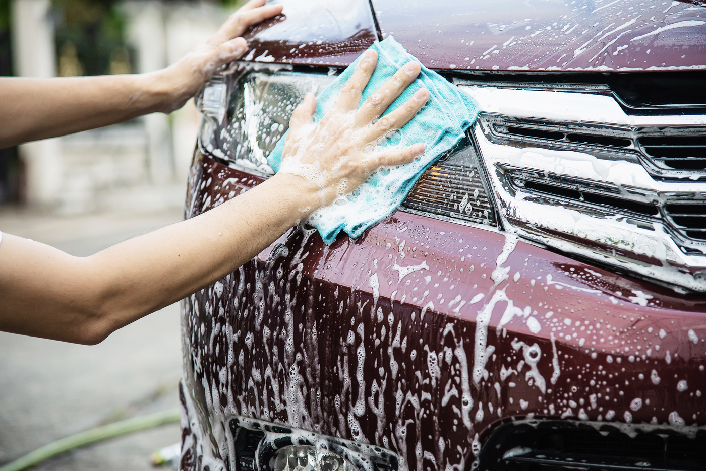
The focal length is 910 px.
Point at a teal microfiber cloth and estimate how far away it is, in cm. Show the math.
Pixel: (418, 130)
Edges: (327, 243), (437, 73)
Size in the image = √((437 - 327)² + (243 - 73)²) = 202 px
Actual size ≈ 21.6 cm
Depth = focal length · actual size / size in the image = 910 · 21.6 / 202 = 97.3 cm
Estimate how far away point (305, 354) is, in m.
0.96
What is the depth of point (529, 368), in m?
0.86
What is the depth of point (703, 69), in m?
0.88
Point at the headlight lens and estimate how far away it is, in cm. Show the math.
Pixel: (252, 111)
Edges: (206, 151), (326, 73)
Size in the image = √((326 - 206)² + (151 - 73)²) = 143 px
Actual size ≈ 17.3 cm
Depth = focal length · actual size / size in the image = 910 · 17.3 / 143 = 110.1 cm
